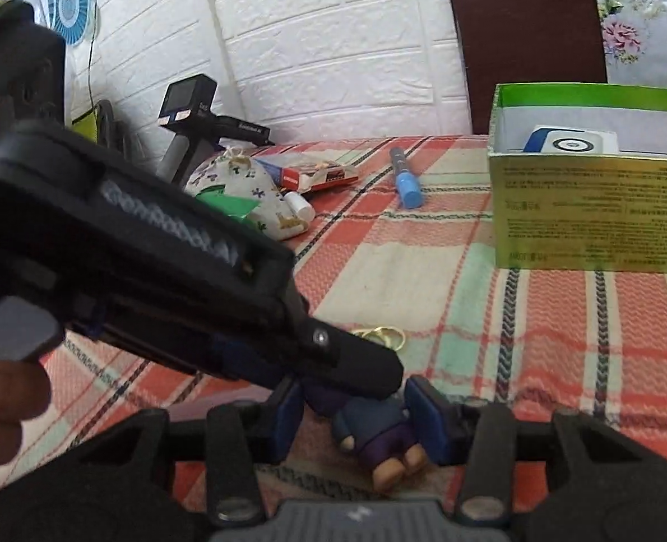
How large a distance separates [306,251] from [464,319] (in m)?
0.134

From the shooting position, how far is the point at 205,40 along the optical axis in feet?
1.929

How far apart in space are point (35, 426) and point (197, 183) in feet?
0.741

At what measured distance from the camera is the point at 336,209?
34.6cm

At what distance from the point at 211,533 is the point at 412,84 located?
531mm

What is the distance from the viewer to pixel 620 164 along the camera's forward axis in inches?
6.22

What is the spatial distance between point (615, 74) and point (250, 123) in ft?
1.613

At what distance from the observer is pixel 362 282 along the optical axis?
248mm

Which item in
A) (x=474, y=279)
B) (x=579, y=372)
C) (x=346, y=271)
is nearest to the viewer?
(x=579, y=372)

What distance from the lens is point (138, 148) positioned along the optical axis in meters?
0.819

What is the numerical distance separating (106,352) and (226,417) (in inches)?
8.65

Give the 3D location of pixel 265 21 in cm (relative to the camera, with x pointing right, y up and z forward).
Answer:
(-10.4, 36.8, 52.5)

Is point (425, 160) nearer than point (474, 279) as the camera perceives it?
No

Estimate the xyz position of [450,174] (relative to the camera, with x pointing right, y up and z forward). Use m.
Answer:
(0.105, 0.089, 0.358)

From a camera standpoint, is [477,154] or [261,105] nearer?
[477,154]

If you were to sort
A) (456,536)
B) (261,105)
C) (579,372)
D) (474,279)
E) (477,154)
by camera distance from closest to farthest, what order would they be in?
1. (456,536)
2. (579,372)
3. (474,279)
4. (477,154)
5. (261,105)

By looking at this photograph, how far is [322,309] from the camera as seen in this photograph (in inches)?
9.25

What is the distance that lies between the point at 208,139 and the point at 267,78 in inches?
5.07

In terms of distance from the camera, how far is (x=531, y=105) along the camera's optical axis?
0.313m

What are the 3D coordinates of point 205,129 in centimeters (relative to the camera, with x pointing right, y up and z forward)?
(-18.5, 20.4, 55.3)

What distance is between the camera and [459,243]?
254 millimetres

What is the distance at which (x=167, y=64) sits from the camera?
65.4cm
